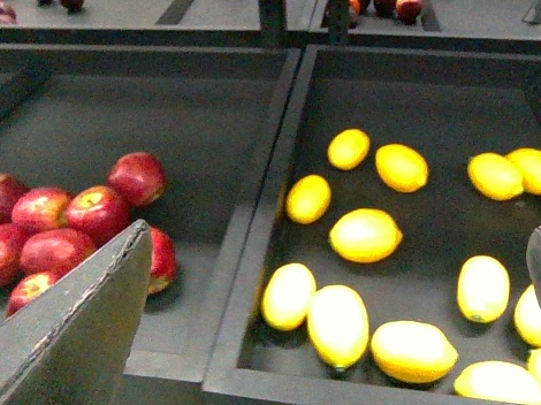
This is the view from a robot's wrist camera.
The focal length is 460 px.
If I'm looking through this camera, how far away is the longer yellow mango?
44.6 centimetres
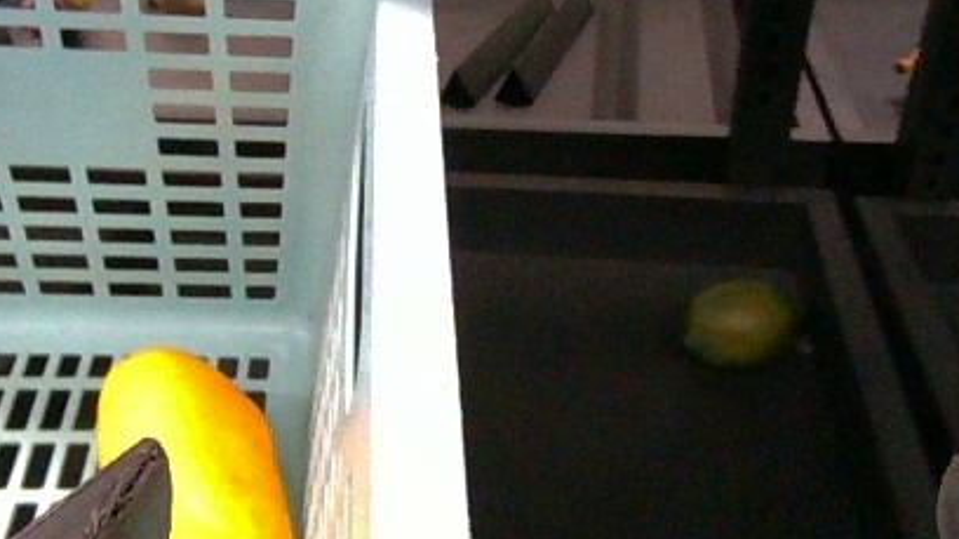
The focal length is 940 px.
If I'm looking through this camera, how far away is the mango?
29.7 centimetres
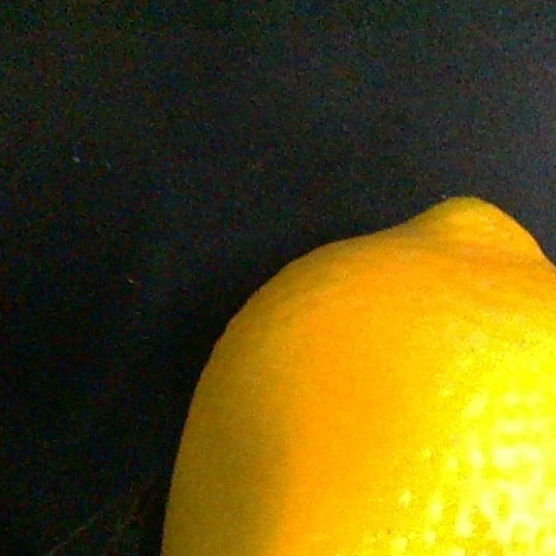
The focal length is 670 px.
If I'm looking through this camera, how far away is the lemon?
6.4 centimetres
